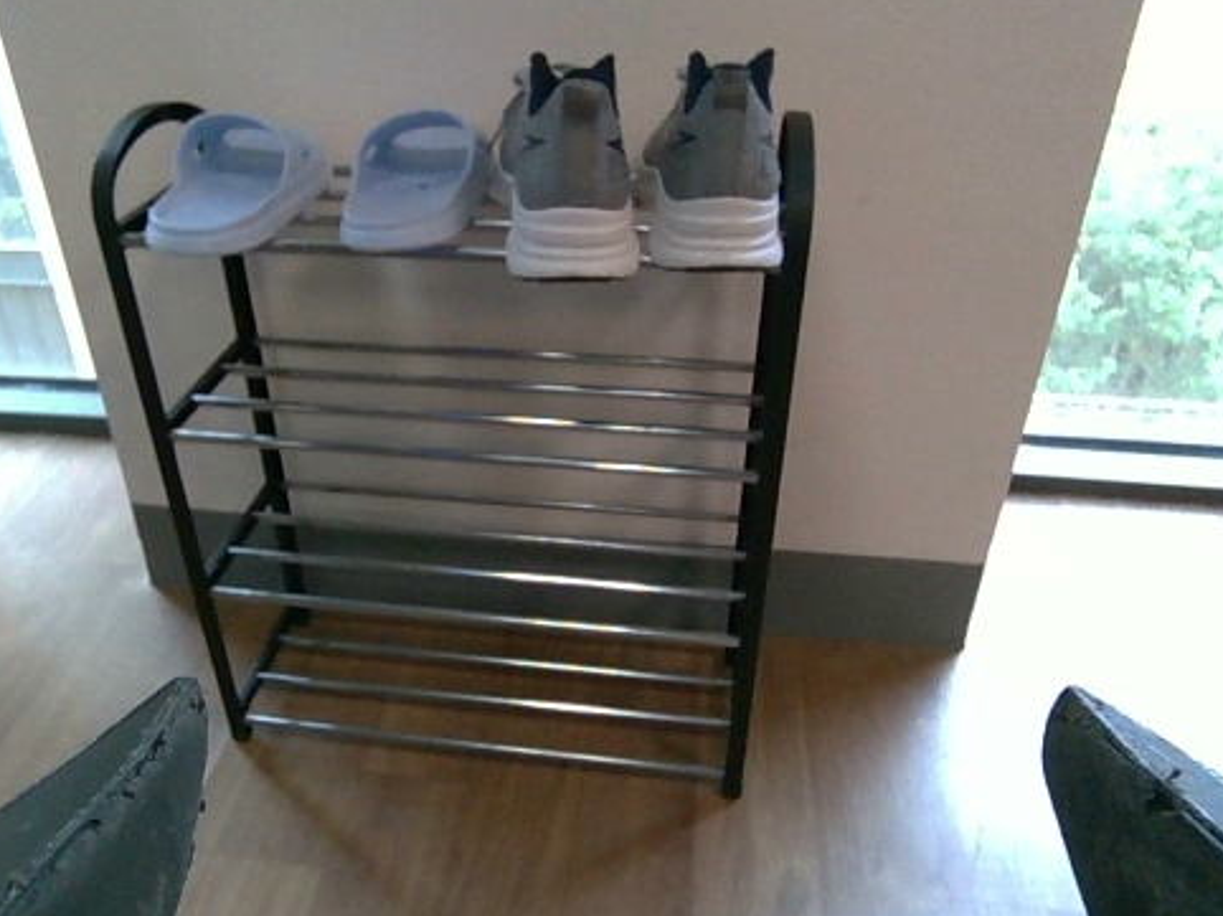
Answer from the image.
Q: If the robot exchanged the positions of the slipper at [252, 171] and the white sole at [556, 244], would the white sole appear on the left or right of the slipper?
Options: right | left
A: left
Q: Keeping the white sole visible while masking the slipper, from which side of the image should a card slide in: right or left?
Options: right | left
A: left
